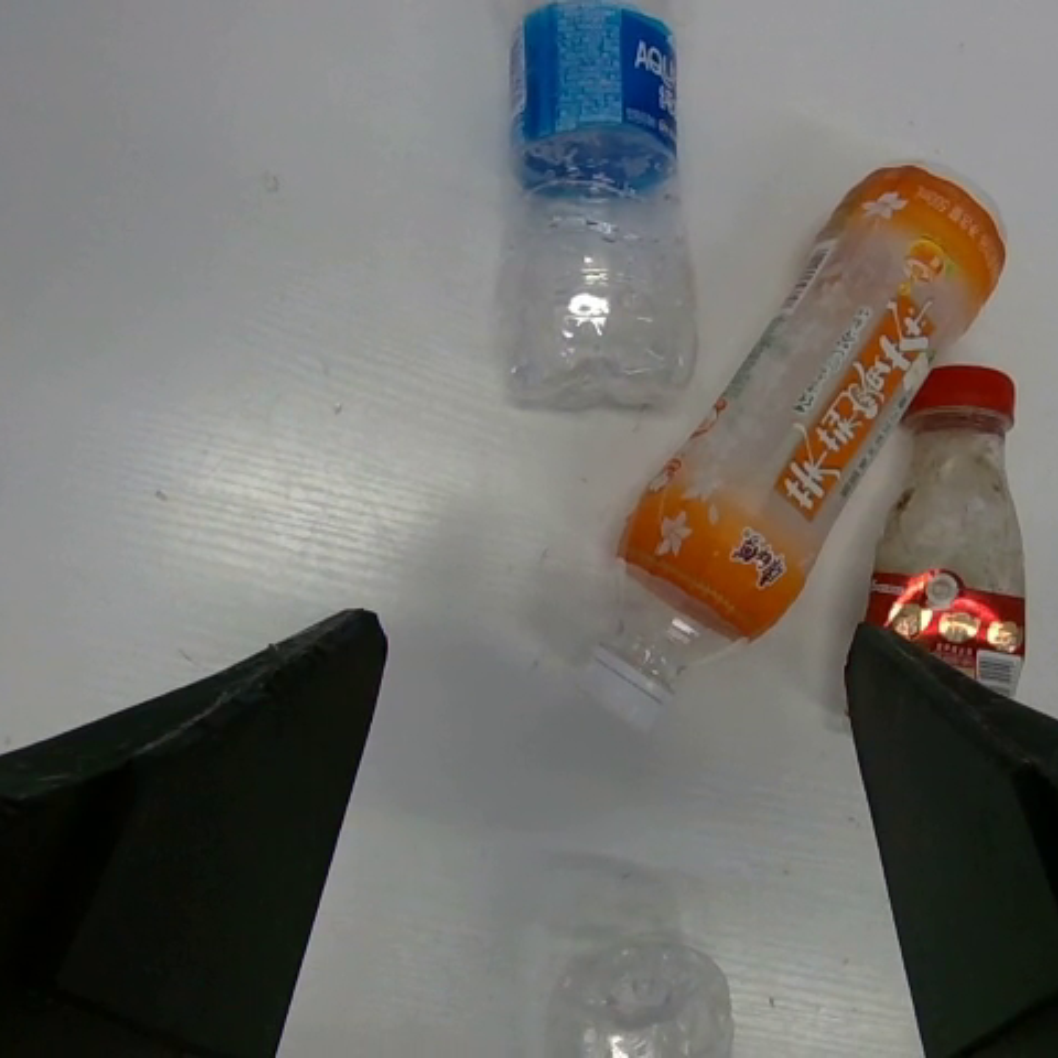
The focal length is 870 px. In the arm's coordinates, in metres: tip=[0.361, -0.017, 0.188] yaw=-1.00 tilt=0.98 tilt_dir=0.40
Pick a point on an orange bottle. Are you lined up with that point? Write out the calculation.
Orange bottle: at (730, 523)
Where the gripper would land, going straight down: (511, 616)
Offset right in the picture ≈ 0.060 m
Offset up in the picture ≈ 0.030 m
Picture right, in the arm's axes = (cos(yaw), sin(yaw)) = (cos(-1.00), sin(-1.00)) = (0.540, -0.841)
Picture up, in the arm's axes = (-sin(yaw), cos(yaw)) = (0.841, 0.540)
Move = offset right * picture right + offset up * picture up = 0.060 * (0.540, -0.841) + 0.030 * (0.841, 0.540) = (0.058, -0.034) m
Goal = tip + move = (0.361, -0.017) + (0.058, -0.034) = (0.419, -0.051) m
Length of the move = sqrt(0.058^2 + (-0.034)^2) = 0.067 m
Lined up (within 0.02 m)? 0.067 >= 0.02, so no
